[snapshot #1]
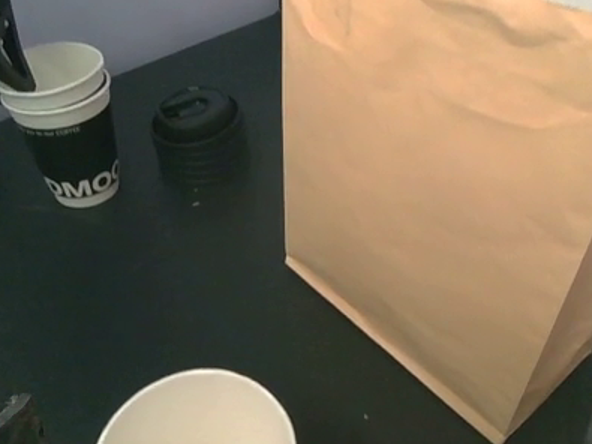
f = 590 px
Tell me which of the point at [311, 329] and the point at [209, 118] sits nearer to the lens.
The point at [311, 329]

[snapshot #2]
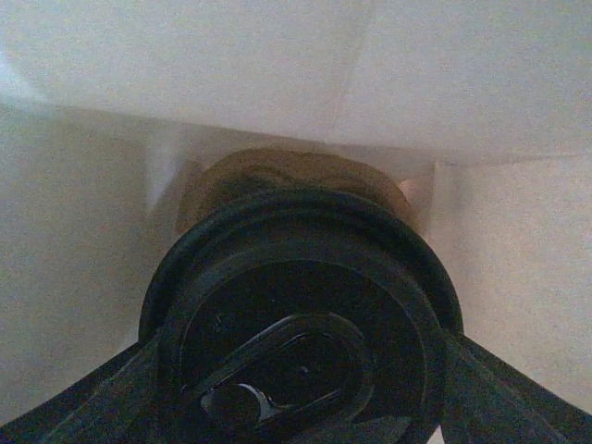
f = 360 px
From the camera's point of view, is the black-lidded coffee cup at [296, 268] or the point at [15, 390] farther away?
The point at [15, 390]

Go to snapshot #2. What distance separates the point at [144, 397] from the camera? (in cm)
7.4 cm

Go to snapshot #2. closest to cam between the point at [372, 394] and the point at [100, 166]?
The point at [372, 394]

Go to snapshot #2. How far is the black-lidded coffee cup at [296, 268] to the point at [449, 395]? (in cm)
4.4 cm

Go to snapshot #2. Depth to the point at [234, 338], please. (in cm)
8.3 cm

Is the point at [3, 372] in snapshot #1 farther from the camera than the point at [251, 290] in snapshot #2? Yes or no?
Yes

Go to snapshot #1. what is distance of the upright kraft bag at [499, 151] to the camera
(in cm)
25.0 cm

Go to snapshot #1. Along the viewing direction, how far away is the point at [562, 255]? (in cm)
25.2 cm

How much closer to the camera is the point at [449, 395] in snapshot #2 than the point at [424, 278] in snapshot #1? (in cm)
25.5 cm

